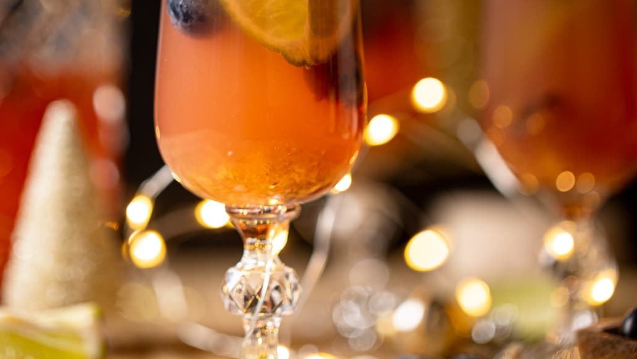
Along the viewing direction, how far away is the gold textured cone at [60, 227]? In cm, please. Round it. 67 cm
